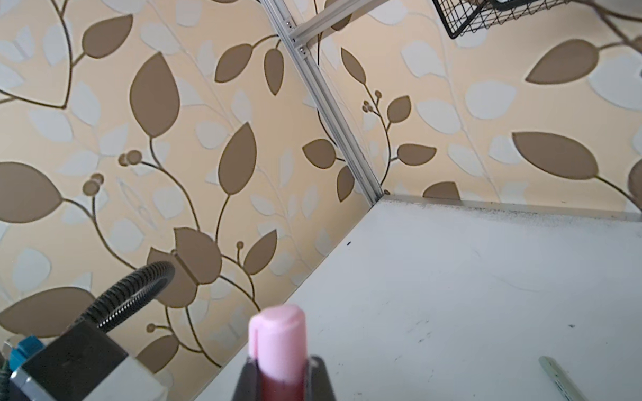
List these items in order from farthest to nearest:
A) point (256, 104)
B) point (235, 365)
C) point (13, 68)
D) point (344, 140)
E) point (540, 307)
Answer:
point (344, 140) → point (256, 104) → point (235, 365) → point (13, 68) → point (540, 307)

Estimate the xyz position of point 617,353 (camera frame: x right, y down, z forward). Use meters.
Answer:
(0.297, 0.144, 0.412)

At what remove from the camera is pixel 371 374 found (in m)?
0.530

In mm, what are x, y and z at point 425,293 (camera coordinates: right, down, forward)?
(162, 136, 601)

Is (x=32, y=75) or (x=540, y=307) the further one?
(x=32, y=75)

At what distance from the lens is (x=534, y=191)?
63.7 centimetres

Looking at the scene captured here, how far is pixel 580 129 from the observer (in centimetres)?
52.8

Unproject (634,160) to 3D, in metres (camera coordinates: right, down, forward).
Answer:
(0.396, -0.050, 0.508)

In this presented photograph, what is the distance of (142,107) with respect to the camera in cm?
64.6

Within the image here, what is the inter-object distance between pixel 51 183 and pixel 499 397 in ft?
2.371

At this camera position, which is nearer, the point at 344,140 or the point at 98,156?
the point at 98,156

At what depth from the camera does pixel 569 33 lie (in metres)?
0.465

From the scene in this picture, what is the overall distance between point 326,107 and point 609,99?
1.699 ft

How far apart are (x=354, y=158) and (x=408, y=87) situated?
264 mm

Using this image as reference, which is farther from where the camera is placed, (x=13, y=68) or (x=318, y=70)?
(x=318, y=70)

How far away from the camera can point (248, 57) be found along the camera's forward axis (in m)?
0.762

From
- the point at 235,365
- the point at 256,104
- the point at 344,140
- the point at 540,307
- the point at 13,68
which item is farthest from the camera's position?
the point at 344,140

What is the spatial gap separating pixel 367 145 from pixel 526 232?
0.382 m

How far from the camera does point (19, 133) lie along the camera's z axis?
21.29 inches

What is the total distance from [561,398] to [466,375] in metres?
0.092

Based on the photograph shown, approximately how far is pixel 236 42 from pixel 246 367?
76.6 cm

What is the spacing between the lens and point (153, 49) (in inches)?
25.60

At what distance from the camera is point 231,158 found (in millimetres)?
757
